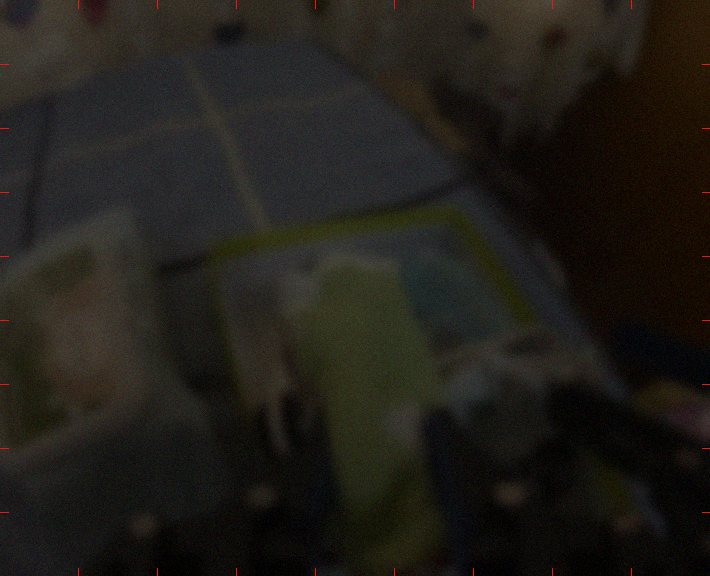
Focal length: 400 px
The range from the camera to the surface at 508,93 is 74 centimetres.
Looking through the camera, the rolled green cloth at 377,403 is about 10 centimetres away.
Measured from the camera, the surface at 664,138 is 60 centimetres away.
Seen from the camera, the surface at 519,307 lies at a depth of 20 centimetres.
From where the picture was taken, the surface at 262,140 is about 30 centimetres away.
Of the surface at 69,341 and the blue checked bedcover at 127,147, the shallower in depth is the surface at 69,341.
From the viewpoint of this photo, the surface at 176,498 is 10 centimetres away.
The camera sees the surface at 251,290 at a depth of 21 centimetres.
